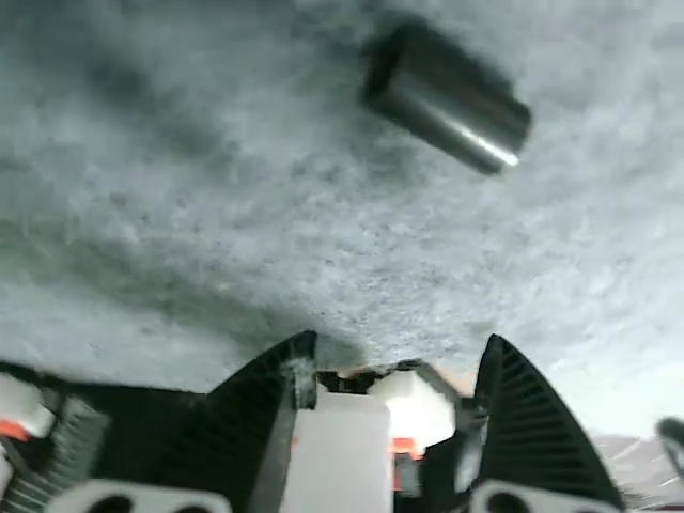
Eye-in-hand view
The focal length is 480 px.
- In this picture, how far from the camera is the spot at <433, 253>? (Unit: centimeters) Roughly is fine.
= 16
- What distance is there between the spot at <271, 344> and the spot at <205, 486>? (Unit: centimeters) Roughly is fine.
= 13
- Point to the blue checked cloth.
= Not in the image.
